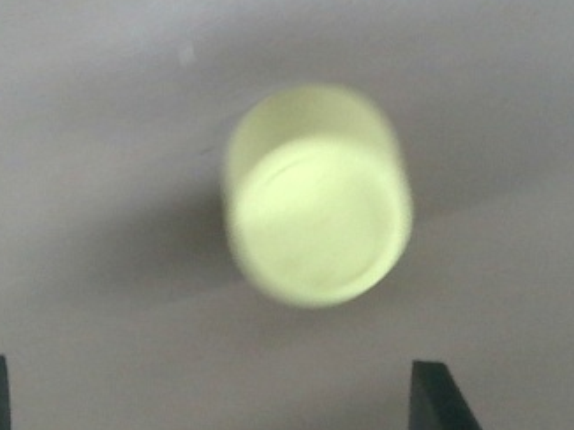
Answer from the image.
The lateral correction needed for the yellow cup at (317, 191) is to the right.
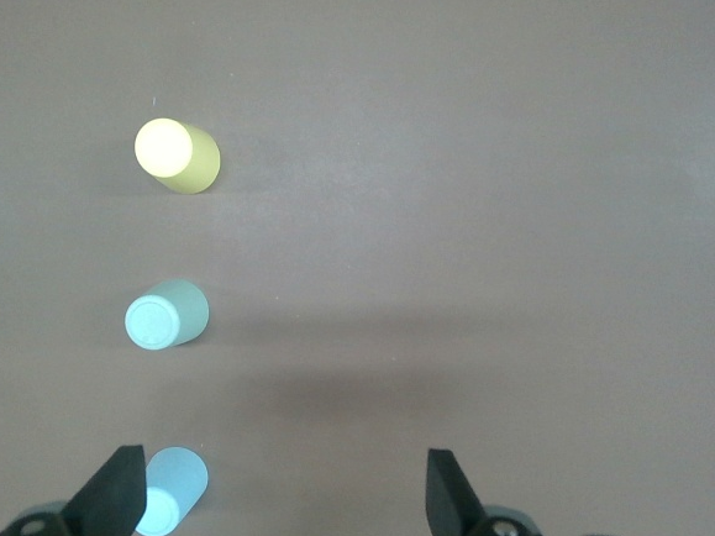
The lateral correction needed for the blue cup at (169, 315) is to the left.
